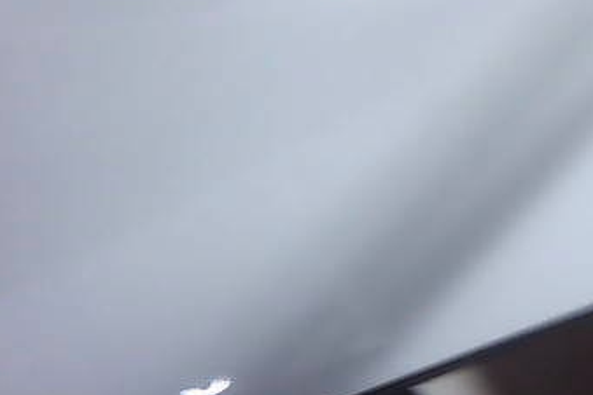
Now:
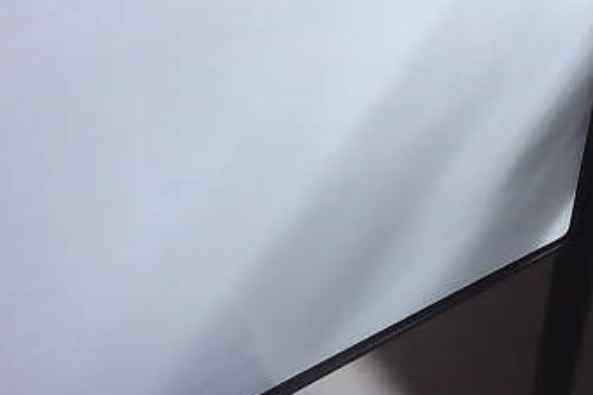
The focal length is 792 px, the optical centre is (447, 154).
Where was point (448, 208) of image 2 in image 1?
out of view
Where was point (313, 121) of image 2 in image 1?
[487, 120]
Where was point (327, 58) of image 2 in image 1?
[510, 60]
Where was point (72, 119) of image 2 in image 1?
[278, 94]
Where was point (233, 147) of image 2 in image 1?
[411, 137]
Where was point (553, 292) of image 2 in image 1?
out of view
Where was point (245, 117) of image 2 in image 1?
[427, 110]
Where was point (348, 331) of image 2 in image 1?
[484, 332]
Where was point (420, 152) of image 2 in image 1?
[580, 163]
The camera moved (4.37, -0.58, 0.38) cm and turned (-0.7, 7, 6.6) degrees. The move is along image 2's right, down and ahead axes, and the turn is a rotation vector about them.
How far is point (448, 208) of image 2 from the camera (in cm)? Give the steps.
Match in image 1: out of view, so can't triangulate
Depth by eye ~ 61.6 cm
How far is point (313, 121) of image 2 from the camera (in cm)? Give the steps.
Match in image 1: (487, 120)
Lens distortion: small
With the camera's turn undone = (487, 120) rotated by (0.7, -7, -6.6) degrees = (386, 111)
Disparity in x = 386 - 313 = 73 px
Pixels from centre = 386 - 447 = -61 px
Depth = (focal length * move right - pixels from centre * move ahead) / disparity = (792 * 4.37 - (-61) * 0.38) / 73 = (3461.04 - (-23.18)) / 73 = 3484.22 / 73 = 47.7 cm
